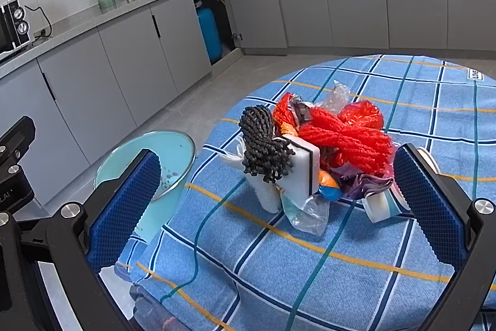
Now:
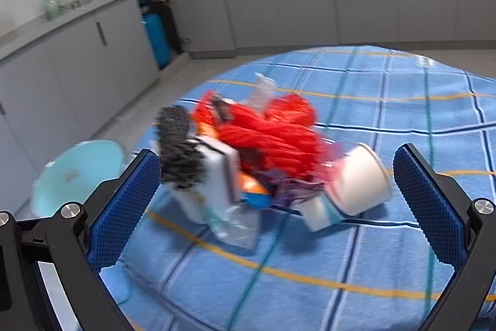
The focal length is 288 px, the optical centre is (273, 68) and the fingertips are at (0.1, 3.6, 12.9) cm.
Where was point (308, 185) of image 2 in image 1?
[381, 180]
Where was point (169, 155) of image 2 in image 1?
[263, 150]
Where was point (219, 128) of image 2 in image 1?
[299, 128]
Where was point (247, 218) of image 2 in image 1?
[321, 208]
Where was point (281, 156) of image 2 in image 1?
[358, 154]
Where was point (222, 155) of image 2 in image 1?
[308, 152]
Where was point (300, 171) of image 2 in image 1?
[374, 168]
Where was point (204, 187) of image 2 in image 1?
[286, 180]
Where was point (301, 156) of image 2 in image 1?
[376, 155]
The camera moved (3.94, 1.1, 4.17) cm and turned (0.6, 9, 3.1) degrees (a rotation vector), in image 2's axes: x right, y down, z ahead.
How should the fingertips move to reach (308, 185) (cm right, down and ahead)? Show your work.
Match in image 1: (381, 180)
Lens distortion: too large to triangulate
Estimated depth: about 21.6 cm
Right of the camera: about 2.8 cm
Down from the camera: about 9.4 cm
Offset = (right, down, depth) - fingertips = (2.8, 9.4, 21.6) - (0.1, 3.6, 12.9) = (2.7, 5.8, 8.7) cm
Would the fingertips close on that exact spot? no
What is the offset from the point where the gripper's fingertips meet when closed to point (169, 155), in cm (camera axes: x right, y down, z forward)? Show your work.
Match in image 1: (263, 150)
Lens distortion: too large to triangulate
Estimated depth: about 22.4 cm
Right of the camera: about -8.8 cm
Down from the camera: about 7.4 cm
Offset = (right, down, depth) - fingertips = (-8.8, 7.4, 22.4) - (0.1, 3.6, 12.9) = (-8.9, 3.8, 9.5) cm
Would the fingertips close on that exact spot? no
